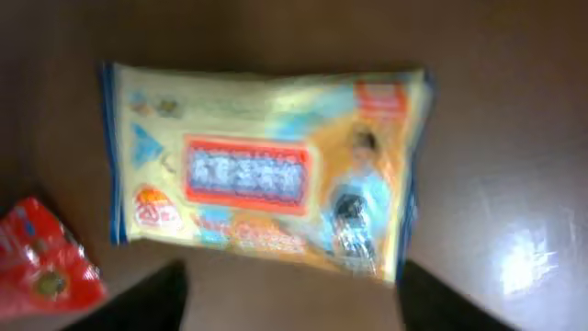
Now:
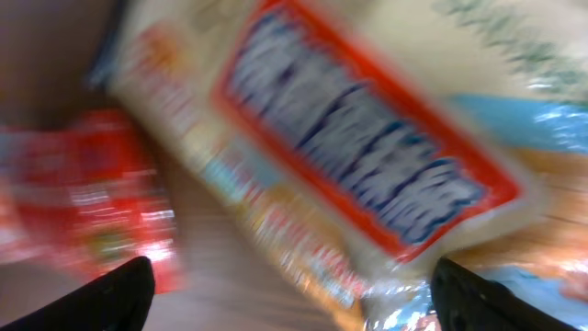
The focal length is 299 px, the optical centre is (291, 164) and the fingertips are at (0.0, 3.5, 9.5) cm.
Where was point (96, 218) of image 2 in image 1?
[35, 268]
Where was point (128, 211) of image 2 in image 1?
[55, 257]
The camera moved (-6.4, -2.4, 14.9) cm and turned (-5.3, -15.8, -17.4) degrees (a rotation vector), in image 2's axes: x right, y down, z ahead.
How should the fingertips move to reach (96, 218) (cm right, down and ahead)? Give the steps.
In image 1: (35, 268)
Lens distortion: small
Without the rotation = (35, 268) rotated by (5.3, 15.8, 17.4) degrees = (144, 169)
Disparity in y = 169 - 218 = -49 px
Pixels from centre = 169 - 164 = 5 px
Depth = (focal length * move down - pixels from centre * move ahead) / disparity = (299 * (-2.4) - 5 * 14.9) / (-49) = (-717.6 - 74.5) / (-49) = -792.1 / (-49) = 16.2 cm
Right of the camera ~ -10.7 cm
Down from the camera ~ 3.0 cm
From the fingertips = (right, down, depth) - fingertips = (-10.7, 3.0, 16.2) - (0.0, 3.5, 9.5) = (-10.7, -0.5, 6.7) cm
Would the fingertips close on that exact spot? no
